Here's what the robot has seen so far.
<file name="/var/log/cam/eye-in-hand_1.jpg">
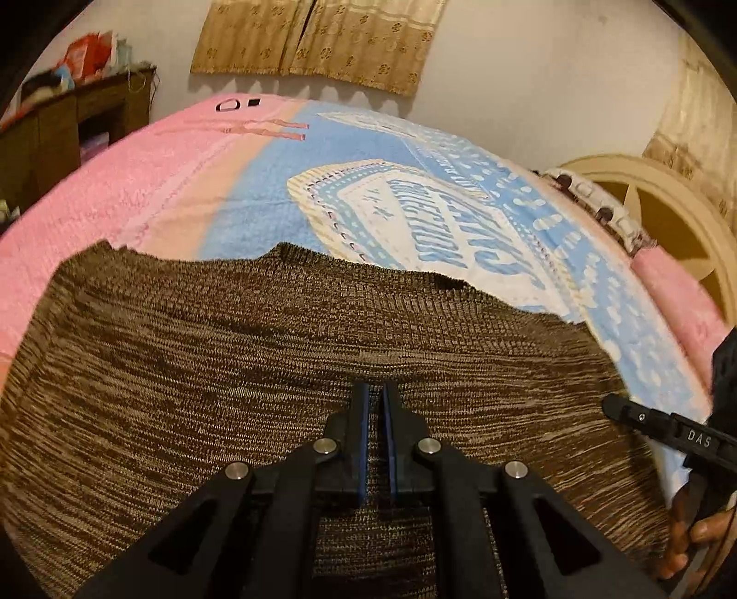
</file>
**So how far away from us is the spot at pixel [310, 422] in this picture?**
The depth is 101 mm.

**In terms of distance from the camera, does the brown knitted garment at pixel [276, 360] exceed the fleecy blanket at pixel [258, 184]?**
no

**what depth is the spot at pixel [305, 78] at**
Close to 1226 mm.

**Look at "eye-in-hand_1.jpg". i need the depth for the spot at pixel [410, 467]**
The depth is 70 mm.

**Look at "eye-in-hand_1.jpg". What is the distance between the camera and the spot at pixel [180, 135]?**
About 294 mm.

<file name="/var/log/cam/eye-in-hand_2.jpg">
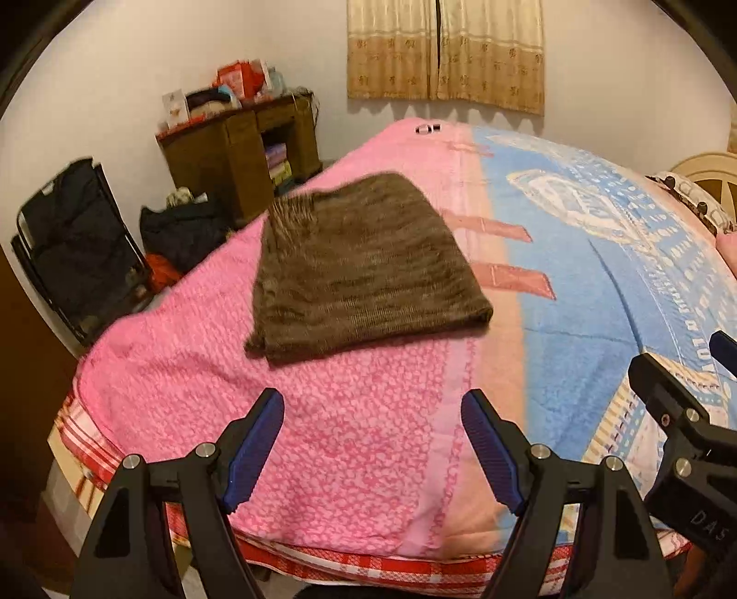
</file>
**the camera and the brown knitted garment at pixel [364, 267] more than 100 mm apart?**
yes

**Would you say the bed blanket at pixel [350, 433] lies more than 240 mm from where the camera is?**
no

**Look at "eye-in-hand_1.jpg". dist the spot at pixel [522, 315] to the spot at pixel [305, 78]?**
They're about 1838 mm apart.

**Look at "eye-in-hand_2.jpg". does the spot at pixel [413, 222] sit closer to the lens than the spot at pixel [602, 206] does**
yes

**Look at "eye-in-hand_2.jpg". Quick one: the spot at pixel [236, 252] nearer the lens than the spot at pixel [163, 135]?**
yes

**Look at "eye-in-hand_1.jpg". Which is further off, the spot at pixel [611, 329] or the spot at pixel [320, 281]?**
The spot at pixel [611, 329], I'd say.

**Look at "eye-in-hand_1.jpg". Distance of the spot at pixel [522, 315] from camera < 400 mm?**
yes

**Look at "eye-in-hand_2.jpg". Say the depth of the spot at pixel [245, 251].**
The spot at pixel [245, 251] sits about 316 mm away.

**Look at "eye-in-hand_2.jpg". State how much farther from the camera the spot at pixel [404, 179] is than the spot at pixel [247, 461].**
The gap is 263 mm.

